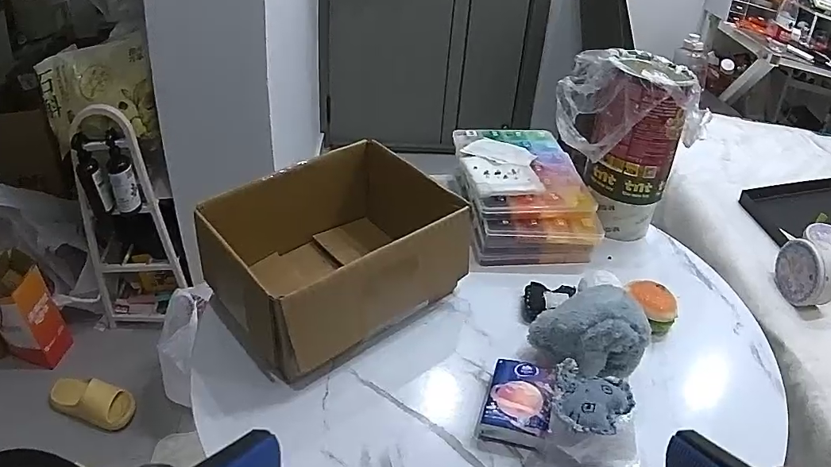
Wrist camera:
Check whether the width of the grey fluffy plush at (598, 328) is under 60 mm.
Nope.

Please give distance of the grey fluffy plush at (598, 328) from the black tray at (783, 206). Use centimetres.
About 108.2 cm.

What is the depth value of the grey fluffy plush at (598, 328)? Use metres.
About 0.459 m.

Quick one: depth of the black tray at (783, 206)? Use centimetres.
About 128.8 cm.

